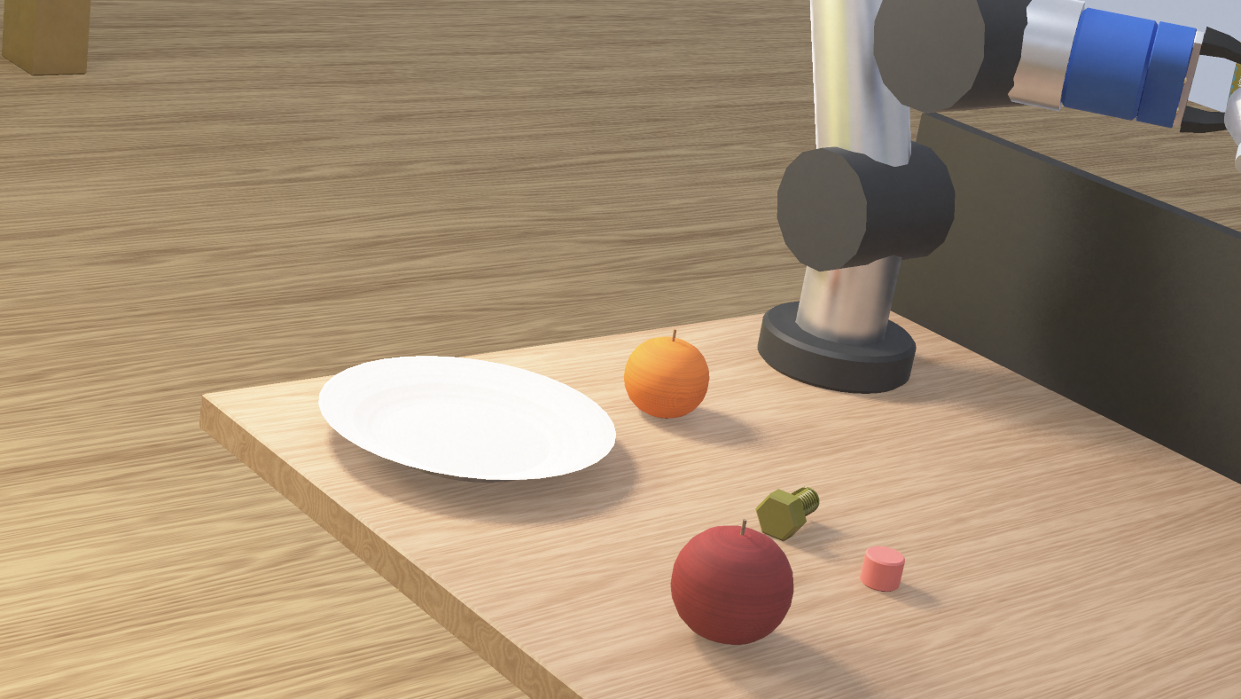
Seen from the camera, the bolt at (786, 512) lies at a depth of one hundred forty-four centimetres.
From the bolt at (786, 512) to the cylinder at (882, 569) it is nine centimetres.
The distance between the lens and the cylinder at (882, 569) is one hundred thirty-nine centimetres.
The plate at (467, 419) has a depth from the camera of one hundred fifty-six centimetres.
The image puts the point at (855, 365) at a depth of one hundred seventy-four centimetres.
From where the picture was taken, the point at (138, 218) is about three hundred seventy-eight centimetres away.
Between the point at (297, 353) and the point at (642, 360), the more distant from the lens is the point at (297, 353).
